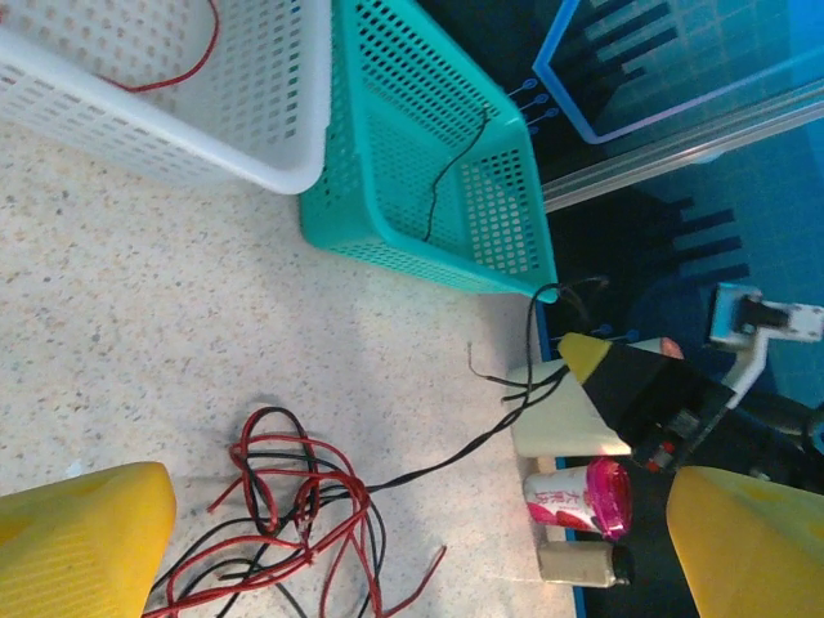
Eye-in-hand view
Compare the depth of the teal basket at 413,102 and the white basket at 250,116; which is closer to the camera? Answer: the white basket
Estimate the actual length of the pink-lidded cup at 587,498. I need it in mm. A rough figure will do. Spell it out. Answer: one hundred twenty-four millimetres
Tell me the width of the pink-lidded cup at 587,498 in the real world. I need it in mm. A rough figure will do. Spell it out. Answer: seventy-six millimetres
